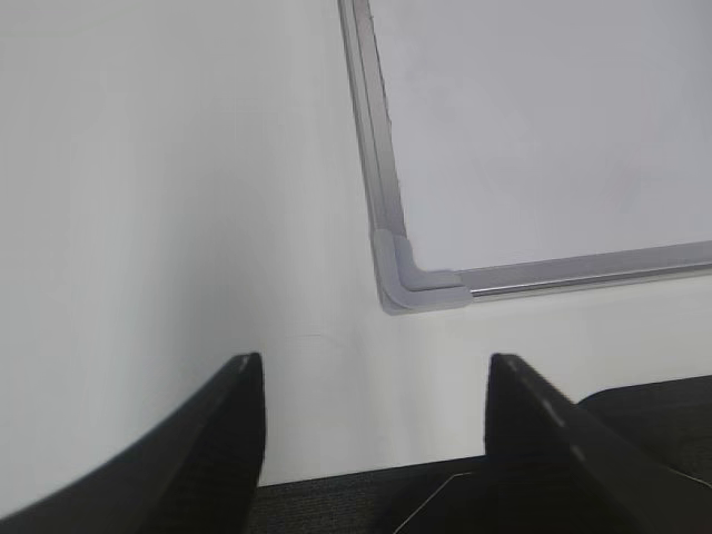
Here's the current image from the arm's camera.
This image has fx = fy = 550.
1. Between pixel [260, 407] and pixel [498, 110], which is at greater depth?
Pixel [498, 110]
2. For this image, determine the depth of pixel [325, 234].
331 mm
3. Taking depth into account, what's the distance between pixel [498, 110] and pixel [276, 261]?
172 mm
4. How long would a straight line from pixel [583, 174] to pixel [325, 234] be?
165 mm
